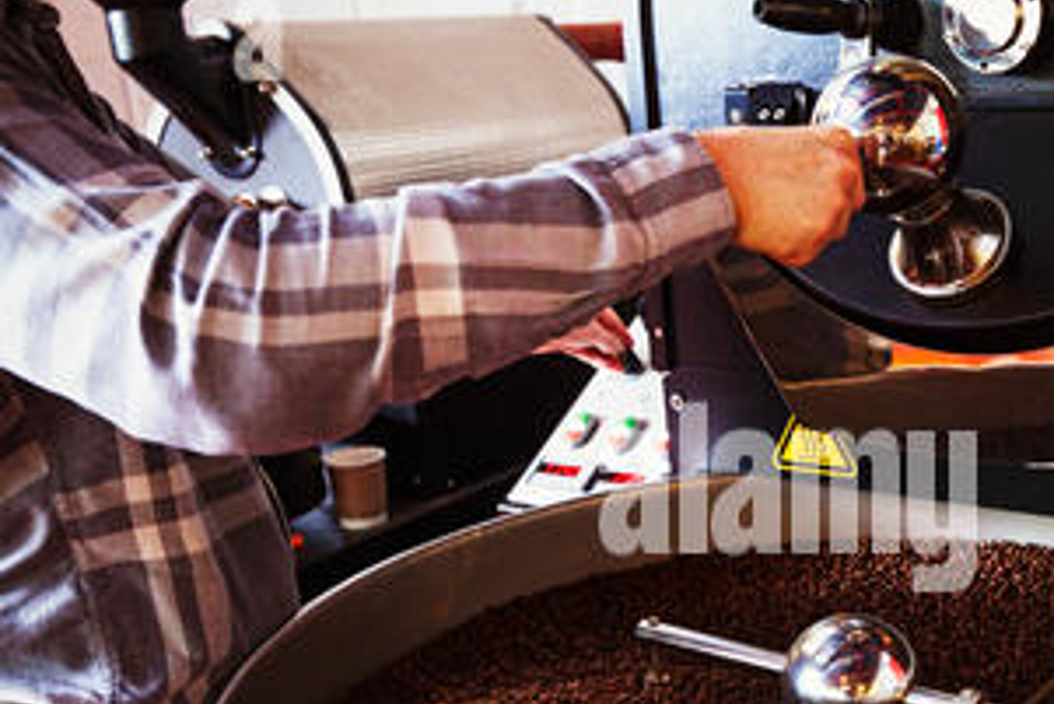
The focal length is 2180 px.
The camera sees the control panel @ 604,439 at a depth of 2.01 m.
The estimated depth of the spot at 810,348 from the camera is 1.46 m.
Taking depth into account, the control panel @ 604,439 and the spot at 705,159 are 0.80 m apart.
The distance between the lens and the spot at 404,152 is 1.97 m.
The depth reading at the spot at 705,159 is 1.22 m.
